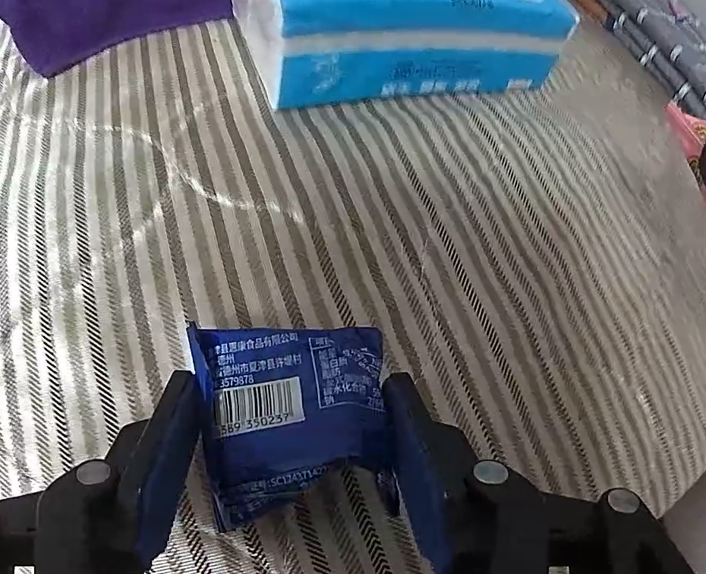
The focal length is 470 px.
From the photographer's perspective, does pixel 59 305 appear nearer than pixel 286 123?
Yes

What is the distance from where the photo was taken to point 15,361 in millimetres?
116

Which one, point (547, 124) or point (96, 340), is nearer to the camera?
point (96, 340)

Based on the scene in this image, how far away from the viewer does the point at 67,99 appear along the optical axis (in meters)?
0.166

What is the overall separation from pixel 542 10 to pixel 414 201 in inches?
4.57

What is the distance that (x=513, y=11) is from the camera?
0.566 feet

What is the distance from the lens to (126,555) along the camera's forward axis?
59 millimetres

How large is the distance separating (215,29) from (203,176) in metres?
0.101

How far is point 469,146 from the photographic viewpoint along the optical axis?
7.70 inches

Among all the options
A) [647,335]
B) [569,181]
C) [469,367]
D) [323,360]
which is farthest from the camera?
[569,181]

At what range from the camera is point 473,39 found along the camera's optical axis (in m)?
0.182

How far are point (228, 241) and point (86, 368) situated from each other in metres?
0.063

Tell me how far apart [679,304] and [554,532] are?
0.580ft

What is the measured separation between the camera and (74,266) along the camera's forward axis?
0.439 feet

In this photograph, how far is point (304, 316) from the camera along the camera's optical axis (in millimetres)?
146

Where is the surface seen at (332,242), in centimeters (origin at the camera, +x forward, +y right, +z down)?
(15.9, -0.7, -1.5)

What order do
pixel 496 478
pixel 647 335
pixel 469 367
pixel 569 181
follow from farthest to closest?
pixel 569 181
pixel 647 335
pixel 469 367
pixel 496 478

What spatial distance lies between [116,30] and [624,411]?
28.3 cm

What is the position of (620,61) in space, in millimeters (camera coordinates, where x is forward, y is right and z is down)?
(289, 215, -168)

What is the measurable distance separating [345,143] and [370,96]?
0.102 ft

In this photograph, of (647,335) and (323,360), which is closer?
(323,360)

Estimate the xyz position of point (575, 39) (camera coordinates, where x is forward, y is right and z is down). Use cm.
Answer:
(28.5, 17.3, -17.9)

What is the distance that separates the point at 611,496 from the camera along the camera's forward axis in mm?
71
